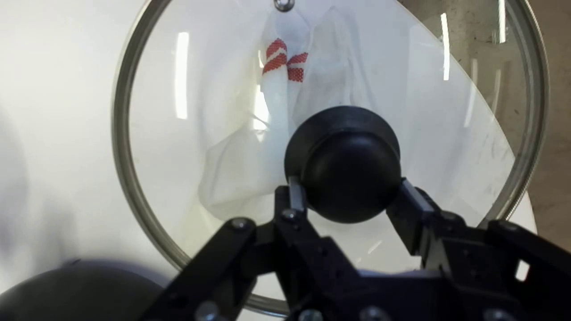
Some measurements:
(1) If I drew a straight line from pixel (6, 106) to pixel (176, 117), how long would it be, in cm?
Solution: 15.8 centimeters
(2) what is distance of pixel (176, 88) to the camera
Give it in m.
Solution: 0.306 meters
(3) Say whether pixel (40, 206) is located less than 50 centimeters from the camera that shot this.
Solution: Yes
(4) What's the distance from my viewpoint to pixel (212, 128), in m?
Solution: 0.314 meters
